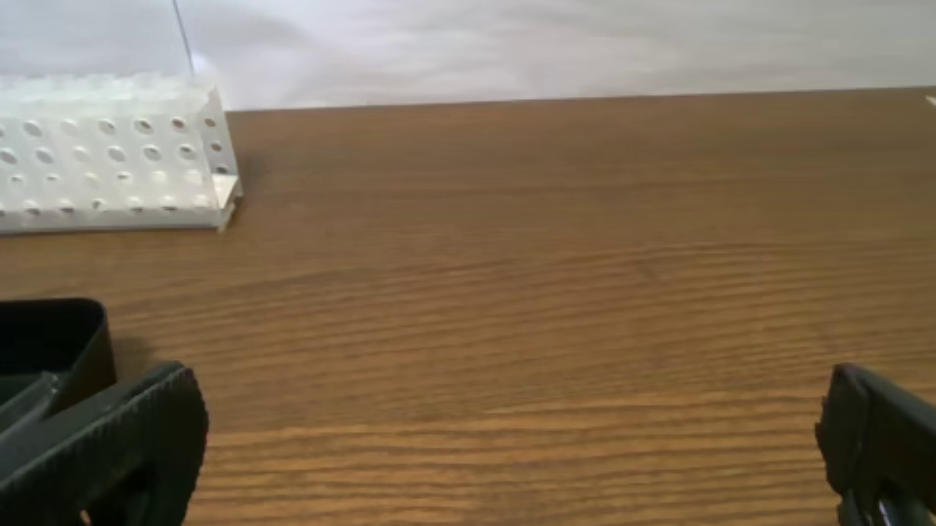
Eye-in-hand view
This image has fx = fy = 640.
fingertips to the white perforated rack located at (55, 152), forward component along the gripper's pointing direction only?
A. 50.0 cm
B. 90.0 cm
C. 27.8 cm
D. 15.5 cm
C. 27.8 cm
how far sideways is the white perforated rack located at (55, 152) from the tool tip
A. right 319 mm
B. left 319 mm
B. left 319 mm
